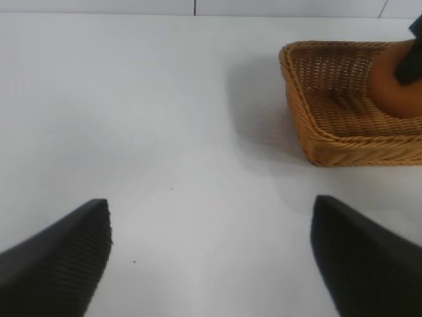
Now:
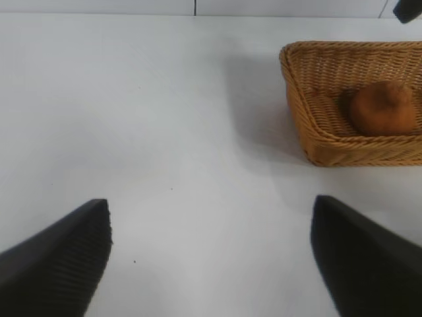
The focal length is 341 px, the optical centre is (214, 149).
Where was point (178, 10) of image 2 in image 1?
[178, 10]
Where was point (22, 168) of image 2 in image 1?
[21, 168]
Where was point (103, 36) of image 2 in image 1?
[102, 37]
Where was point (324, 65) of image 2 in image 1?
[324, 65]
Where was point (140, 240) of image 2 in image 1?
[140, 240]
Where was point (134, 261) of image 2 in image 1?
[134, 262]
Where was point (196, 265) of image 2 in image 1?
[195, 265]
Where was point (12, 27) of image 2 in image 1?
[12, 27]
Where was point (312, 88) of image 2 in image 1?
[312, 87]
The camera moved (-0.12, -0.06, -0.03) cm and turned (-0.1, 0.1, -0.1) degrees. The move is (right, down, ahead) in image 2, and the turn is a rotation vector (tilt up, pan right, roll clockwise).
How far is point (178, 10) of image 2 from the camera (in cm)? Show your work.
In image 1: (178, 10)
Lens distortion: small
Without the rotation = (178, 10) rotated by (0.1, -0.1, 0.1) degrees = (178, 9)
Disparity in y = 9 - 10 = -1 px, too small to triangulate
Estimated depth: about 69.3 cm
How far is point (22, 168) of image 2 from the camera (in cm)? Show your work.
In image 1: (21, 168)
Lens distortion: small
Without the rotation = (21, 168) rotated by (0.1, -0.1, 0.1) degrees = (20, 167)
Disparity in x = 20 - 22 = -2 px, too small to triangulate
Estimated depth: about 43.7 cm
